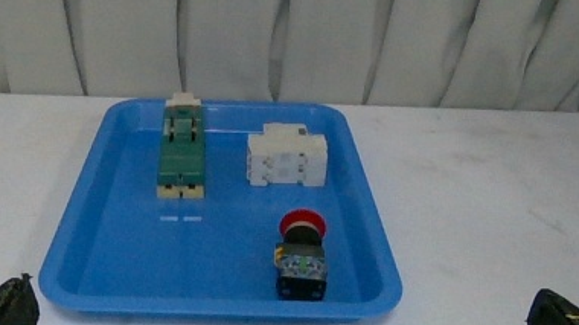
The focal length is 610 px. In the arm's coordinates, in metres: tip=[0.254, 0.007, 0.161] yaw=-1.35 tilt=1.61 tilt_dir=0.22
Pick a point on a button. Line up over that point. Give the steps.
Button: pixel (300, 252)
Where the gripper would land: below the picture
Gap right in the picture ≈ 0.061 m
Gap up in the picture ≈ 0.289 m
Picture right, in the arm's axes = (cos(yaw), sin(yaw)) = (cos(-1.35), sin(-1.35)) = (0.219, -0.976)
Picture up, in the arm's axes = (-sin(yaw), cos(yaw)) = (0.976, 0.219)
Move = gap right · picture right + gap up · picture up = 0.061 · (0.219, -0.976) + 0.289 · (0.976, 0.219) = (0.295, 0.004) m
Target = tip + move = (0.254, 0.007) + (0.295, 0.004) = (0.549, 0.011) m
Distance to move = √(0.295² + 0.004²) = 0.295 m
Lined up to begin with (within 0.02 m)? 0.295 ≥ 0.02, so no
